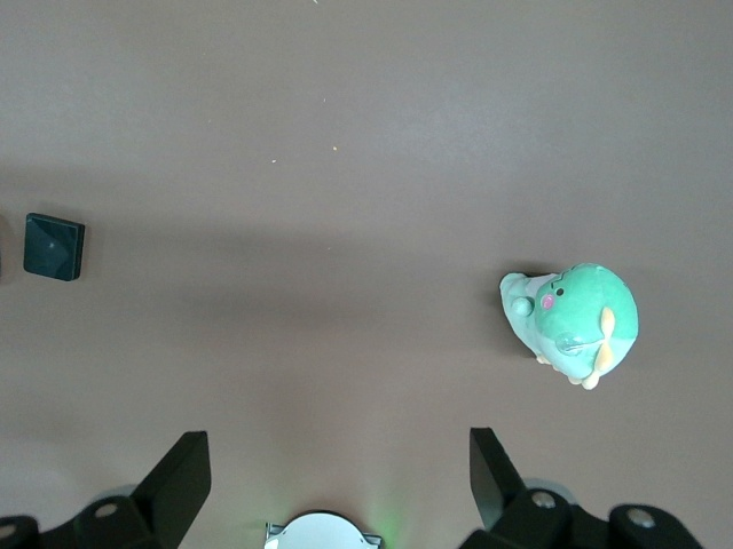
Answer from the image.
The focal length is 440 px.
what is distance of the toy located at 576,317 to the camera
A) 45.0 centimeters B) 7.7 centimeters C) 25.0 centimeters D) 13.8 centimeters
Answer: A
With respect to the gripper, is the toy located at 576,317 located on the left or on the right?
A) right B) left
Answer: A
